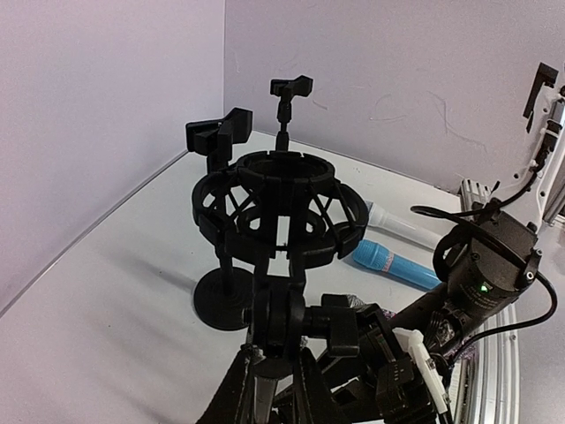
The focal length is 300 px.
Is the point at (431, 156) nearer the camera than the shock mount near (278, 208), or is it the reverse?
shock mount near (278, 208)
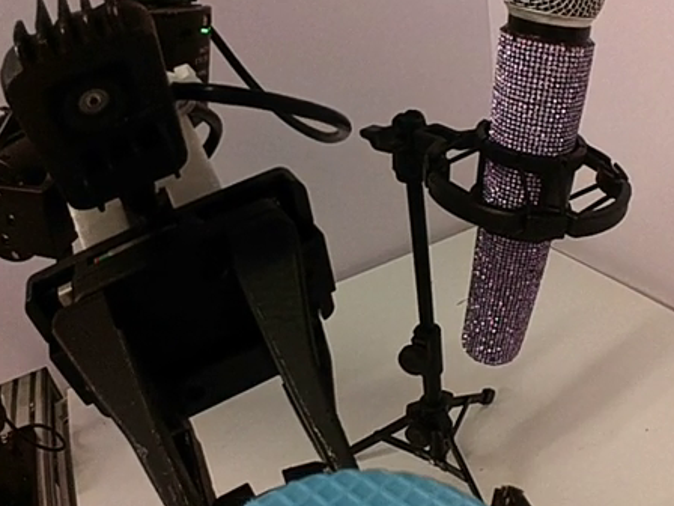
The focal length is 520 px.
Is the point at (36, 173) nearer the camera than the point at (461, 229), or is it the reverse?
point at (36, 173)
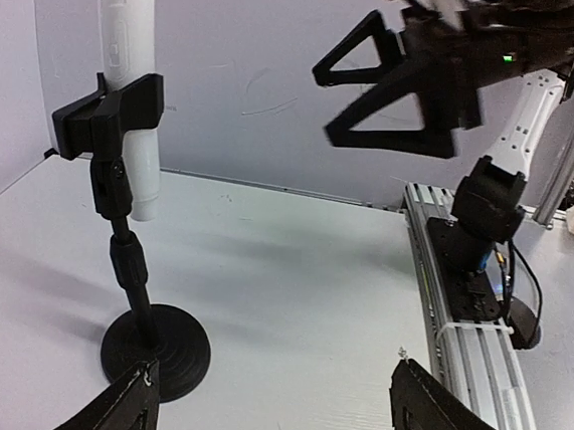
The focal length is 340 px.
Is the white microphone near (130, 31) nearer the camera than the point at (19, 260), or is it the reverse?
white microphone near (130, 31)
